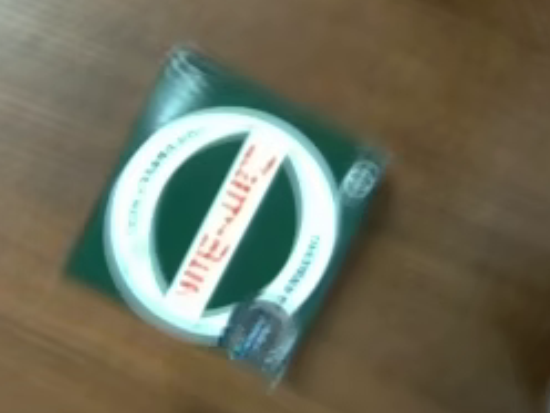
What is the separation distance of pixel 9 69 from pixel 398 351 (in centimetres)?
13.7

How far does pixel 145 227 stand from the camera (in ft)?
0.58

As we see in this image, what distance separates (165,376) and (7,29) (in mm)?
108

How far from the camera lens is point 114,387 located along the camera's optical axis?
0.21 meters

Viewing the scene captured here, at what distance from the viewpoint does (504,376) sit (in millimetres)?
216

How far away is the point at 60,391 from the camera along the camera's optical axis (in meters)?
0.21

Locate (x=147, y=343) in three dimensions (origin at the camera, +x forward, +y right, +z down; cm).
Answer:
(20.8, -3.7, 3.9)

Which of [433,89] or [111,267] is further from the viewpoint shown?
[433,89]

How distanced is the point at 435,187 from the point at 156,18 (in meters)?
0.09

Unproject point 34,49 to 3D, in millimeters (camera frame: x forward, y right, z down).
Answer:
(196, -68, -44)

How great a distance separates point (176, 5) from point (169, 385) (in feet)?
0.35

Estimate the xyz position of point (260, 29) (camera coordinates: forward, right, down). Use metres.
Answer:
(0.200, -0.004, -0.050)

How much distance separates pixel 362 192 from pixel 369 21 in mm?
54

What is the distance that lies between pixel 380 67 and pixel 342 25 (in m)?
0.02

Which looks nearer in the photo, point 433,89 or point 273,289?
point 273,289

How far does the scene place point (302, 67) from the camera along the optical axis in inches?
7.95

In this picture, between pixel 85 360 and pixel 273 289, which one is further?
pixel 85 360

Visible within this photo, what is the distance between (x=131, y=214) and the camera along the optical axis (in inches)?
6.99

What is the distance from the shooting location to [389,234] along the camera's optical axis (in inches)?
8.24

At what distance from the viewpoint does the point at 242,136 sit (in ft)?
0.58

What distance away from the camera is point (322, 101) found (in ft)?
0.67
